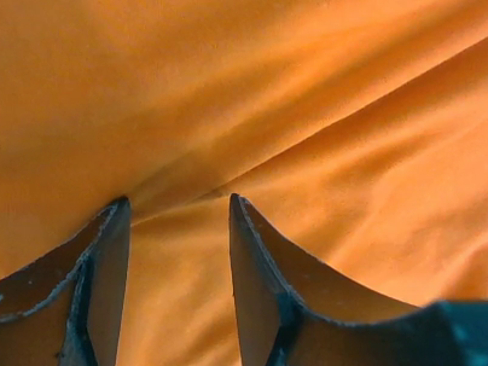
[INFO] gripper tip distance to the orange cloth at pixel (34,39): 6 cm
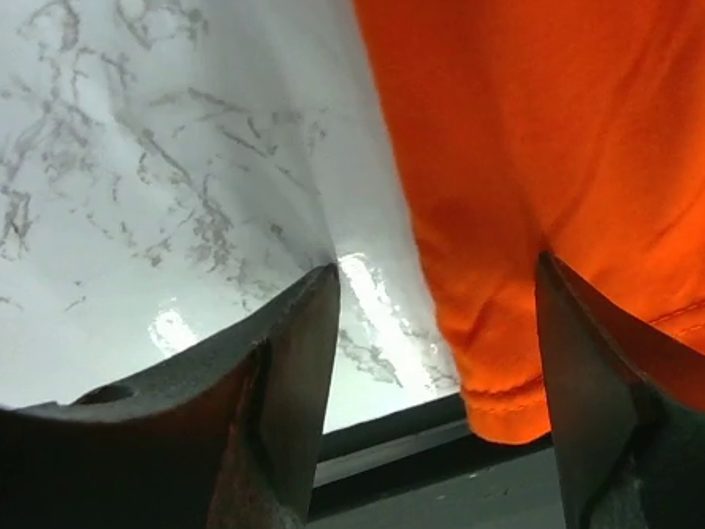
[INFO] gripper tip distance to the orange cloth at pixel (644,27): 7 cm
